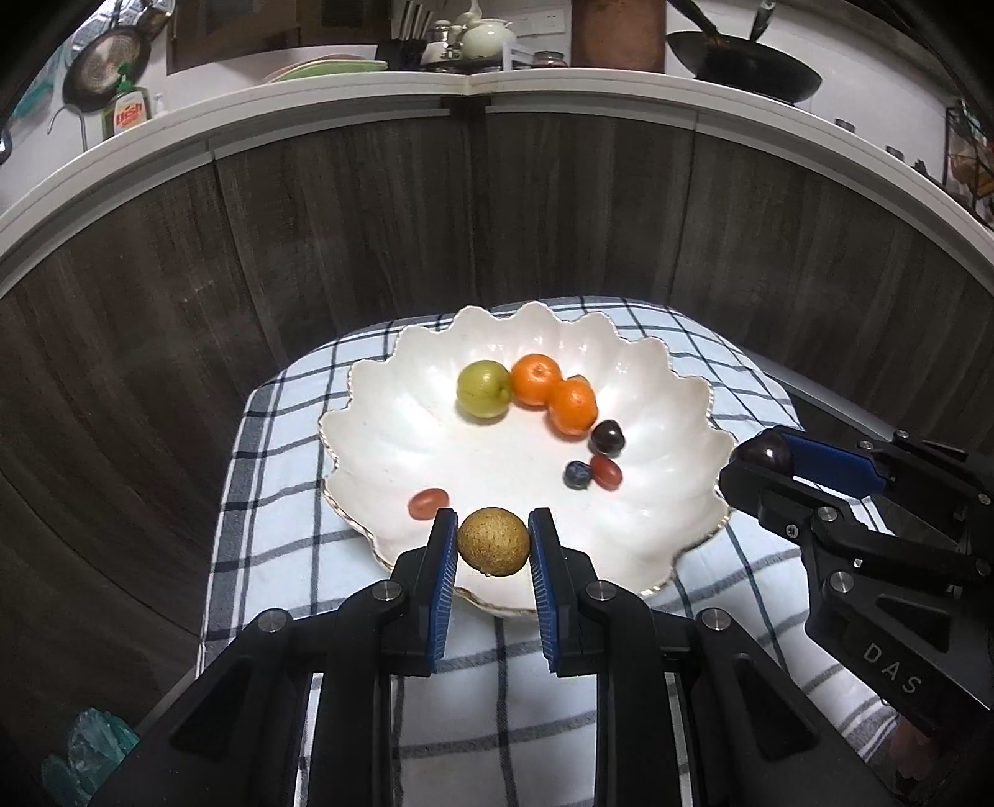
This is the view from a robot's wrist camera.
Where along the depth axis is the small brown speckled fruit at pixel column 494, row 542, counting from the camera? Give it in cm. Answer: Approx. 10.8 centimetres.
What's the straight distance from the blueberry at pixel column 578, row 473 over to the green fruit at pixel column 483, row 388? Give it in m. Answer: Approx. 0.099 metres.
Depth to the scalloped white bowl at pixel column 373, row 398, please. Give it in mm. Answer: Approx. 293 millimetres.
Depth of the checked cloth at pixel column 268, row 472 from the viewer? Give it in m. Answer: Approx. 0.291 metres.
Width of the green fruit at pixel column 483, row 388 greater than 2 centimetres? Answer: Yep.
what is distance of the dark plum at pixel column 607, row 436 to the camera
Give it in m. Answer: Approx. 0.286 metres.
